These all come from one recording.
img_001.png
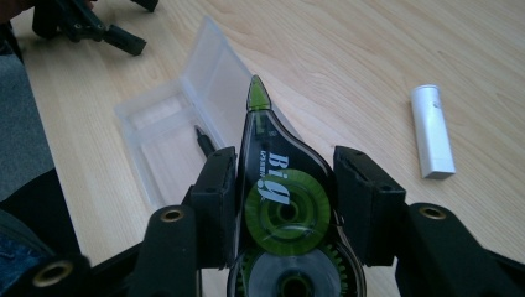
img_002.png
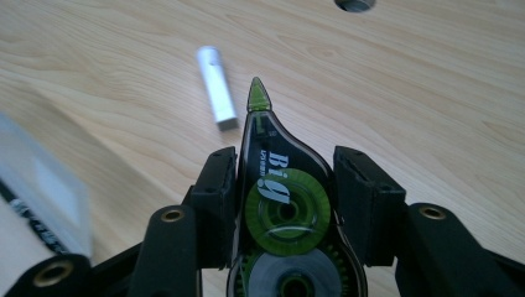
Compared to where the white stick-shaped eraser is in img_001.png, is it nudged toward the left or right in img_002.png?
left
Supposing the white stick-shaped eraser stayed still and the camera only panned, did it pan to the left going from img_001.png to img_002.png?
no
